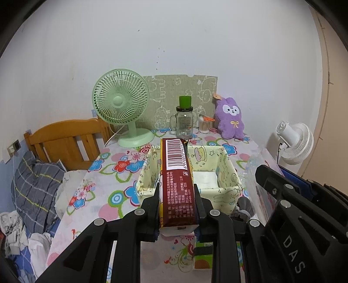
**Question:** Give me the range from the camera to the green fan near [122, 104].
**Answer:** about 41.4 cm

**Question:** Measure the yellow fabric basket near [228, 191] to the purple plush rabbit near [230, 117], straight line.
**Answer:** about 45.5 cm

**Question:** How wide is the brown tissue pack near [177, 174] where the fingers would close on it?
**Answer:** about 2.0 cm

